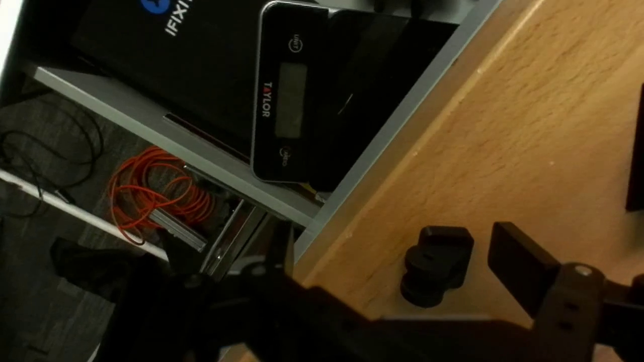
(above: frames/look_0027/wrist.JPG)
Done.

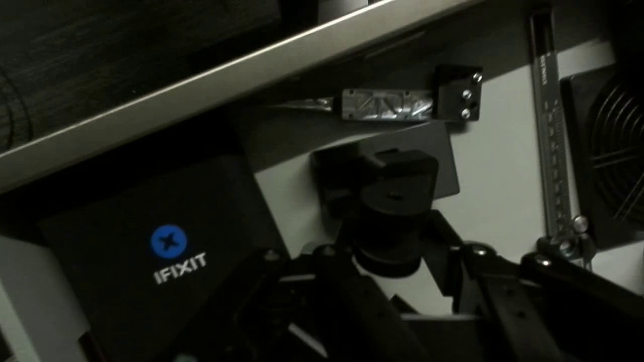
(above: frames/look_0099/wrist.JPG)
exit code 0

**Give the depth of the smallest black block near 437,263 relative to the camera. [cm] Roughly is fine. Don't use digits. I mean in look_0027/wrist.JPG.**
twenty centimetres

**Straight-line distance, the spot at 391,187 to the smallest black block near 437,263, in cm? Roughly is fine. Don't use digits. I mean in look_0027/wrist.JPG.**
five centimetres

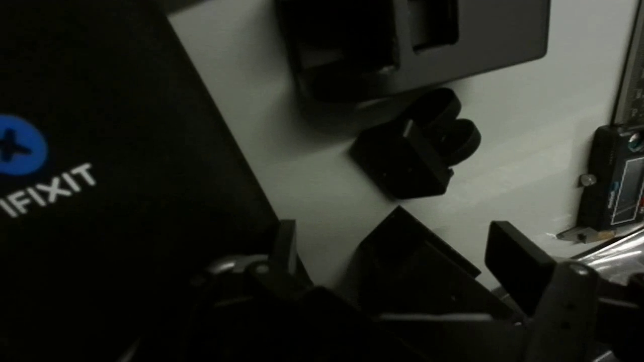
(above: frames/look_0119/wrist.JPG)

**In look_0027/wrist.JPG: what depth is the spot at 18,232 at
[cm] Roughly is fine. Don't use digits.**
one hundred thirty-five centimetres

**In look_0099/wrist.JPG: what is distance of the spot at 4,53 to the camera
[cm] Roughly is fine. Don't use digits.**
one hundred centimetres

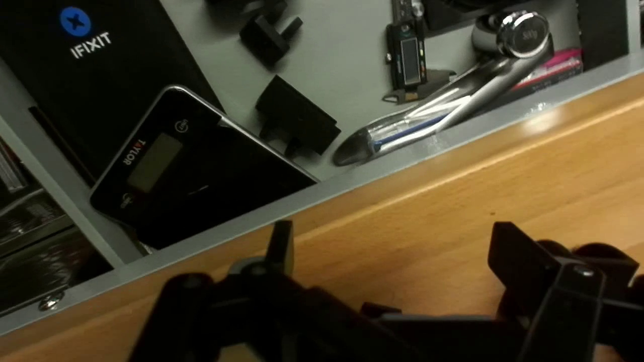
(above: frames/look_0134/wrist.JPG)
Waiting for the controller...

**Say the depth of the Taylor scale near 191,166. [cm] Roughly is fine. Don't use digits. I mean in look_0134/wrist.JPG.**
thirty-four centimetres

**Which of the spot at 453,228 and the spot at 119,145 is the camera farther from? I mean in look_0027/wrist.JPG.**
the spot at 119,145

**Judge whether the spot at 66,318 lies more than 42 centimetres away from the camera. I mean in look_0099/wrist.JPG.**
no

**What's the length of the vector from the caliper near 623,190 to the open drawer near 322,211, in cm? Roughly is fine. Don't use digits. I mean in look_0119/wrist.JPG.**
sixteen centimetres

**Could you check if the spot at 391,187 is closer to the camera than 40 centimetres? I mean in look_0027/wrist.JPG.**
yes

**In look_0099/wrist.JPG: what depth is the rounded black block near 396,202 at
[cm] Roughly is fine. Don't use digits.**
fifteen centimetres

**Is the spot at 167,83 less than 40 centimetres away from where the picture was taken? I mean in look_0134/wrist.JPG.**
yes

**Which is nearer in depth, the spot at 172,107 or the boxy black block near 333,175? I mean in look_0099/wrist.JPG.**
the spot at 172,107

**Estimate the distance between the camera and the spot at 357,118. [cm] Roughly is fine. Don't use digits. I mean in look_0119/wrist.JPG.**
seventeen centimetres

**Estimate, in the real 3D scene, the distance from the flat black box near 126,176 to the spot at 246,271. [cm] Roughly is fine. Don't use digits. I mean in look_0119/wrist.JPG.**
six centimetres

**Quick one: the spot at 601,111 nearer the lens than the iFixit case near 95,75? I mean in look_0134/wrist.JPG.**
yes

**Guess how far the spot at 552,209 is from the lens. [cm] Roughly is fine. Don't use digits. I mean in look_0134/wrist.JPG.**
twenty-six centimetres

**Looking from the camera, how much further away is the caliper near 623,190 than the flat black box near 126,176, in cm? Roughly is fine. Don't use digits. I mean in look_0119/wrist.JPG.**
six centimetres

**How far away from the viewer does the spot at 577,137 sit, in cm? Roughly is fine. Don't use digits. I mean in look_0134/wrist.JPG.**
twenty-four centimetres

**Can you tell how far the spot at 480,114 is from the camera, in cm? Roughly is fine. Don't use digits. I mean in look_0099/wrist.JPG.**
twenty-six centimetres

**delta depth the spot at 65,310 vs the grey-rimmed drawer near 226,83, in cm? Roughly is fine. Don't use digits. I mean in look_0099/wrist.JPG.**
six centimetres

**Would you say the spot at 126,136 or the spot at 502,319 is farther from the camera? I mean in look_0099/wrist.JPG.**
the spot at 126,136

